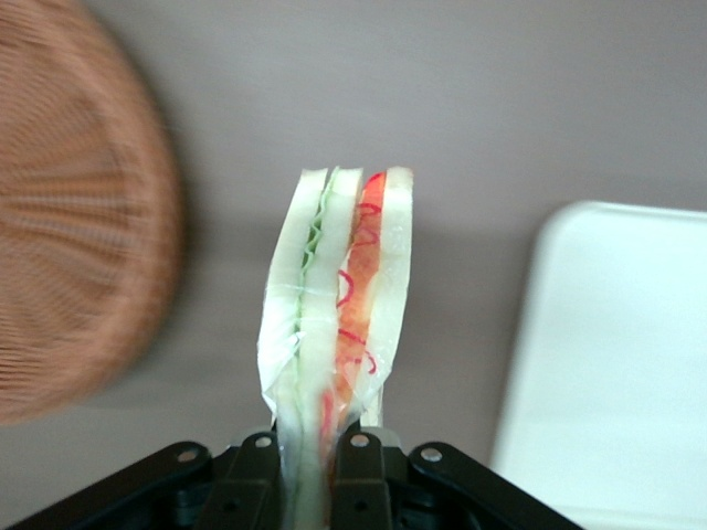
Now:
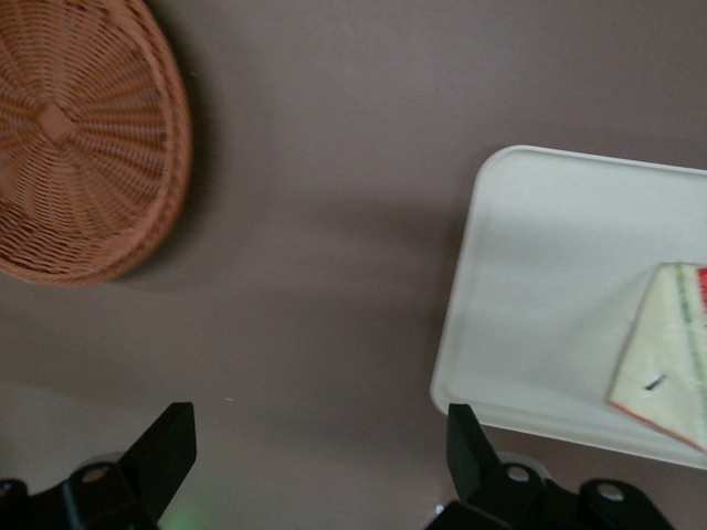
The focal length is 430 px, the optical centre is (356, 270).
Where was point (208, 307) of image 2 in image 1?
[194, 421]
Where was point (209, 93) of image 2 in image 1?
[189, 150]
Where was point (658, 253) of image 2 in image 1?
out of view
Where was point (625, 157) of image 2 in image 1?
out of view
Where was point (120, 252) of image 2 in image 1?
[73, 370]
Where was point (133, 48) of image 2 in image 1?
[79, 95]
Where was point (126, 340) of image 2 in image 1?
[80, 473]
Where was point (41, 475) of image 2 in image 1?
out of view
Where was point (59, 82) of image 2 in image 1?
out of view
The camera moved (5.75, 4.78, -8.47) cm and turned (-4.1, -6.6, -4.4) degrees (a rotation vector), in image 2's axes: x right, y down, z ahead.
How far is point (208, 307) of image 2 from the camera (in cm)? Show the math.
In image 1: (194, 421)
Lens distortion: small
Corrected for the turn = (194, 421) rotated by (4.1, 6.6, 4.4) degrees = (242, 372)
Disparity in y = 372 - 307 = 65 px
Pixels from centre = 372 - 270 = 102 px
Depth = (focal length · move down - pixels from centre · move ahead) / disparity = (430 · 4.78 - 102 · (-8.47)) / 65 = (2055.4 - (-863.94)) / 65 = 2919.34 / 65 = 44.9 cm
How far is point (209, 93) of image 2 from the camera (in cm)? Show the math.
In image 1: (189, 150)
Lens distortion: small
Corrected for the turn = (189, 150) rotated by (4.1, 6.6, 4.4) degrees = (251, 111)
Disparity in x = 251 - 209 = 42 px
Pixels from centre = 251 - 356 = -105 px
Depth = (focal length · move right - pixels from centre · move ahead) / disparity = (430 · 5.75 - (-105) · (-8.47)) / 42 = (2472.5 - 889.35) / 42 = 1583.15 / 42 = 37.7 cm
